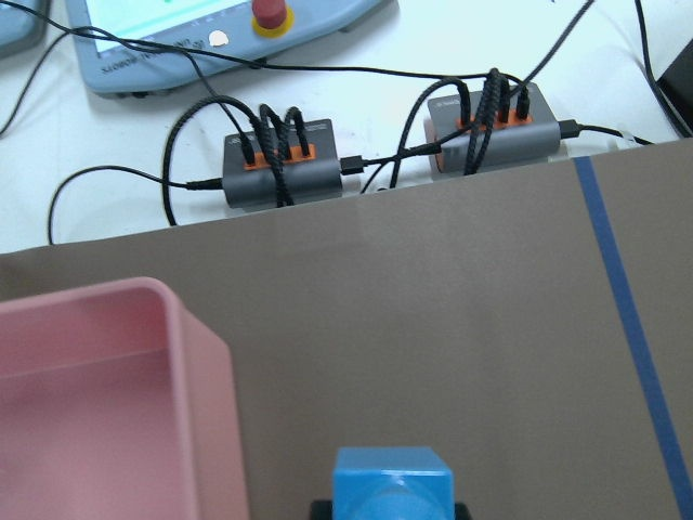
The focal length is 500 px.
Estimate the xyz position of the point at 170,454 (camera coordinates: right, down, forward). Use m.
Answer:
(-0.095, 0.105, 0.267)

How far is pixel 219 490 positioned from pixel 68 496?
11.8 cm

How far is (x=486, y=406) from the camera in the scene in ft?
0.877

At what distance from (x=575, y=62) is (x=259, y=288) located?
1.171 feet

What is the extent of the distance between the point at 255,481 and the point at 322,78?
1.123 feet

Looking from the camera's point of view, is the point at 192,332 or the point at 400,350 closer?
the point at 192,332

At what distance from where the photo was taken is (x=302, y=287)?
0.291 meters

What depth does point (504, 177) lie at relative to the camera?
0.304 meters

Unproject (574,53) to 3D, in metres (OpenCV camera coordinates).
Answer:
(0.204, -0.185, 0.451)

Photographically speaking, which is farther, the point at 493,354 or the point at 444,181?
the point at 444,181

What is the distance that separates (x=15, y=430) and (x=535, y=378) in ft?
0.941

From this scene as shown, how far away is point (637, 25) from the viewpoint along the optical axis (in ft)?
1.493

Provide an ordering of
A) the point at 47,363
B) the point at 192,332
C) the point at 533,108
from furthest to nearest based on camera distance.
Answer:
the point at 533,108
the point at 47,363
the point at 192,332

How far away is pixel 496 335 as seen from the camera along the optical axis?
0.278 metres

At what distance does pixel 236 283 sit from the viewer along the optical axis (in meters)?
0.293

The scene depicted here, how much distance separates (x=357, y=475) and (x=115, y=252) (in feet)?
0.750

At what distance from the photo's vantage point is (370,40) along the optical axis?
0.465m

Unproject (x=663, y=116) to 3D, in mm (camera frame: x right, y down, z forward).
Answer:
(270, -122, 428)

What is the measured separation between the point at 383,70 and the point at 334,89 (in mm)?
48

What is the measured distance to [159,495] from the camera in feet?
0.860

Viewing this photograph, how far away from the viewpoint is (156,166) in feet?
1.448

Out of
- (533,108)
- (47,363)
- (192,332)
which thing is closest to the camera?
(192,332)
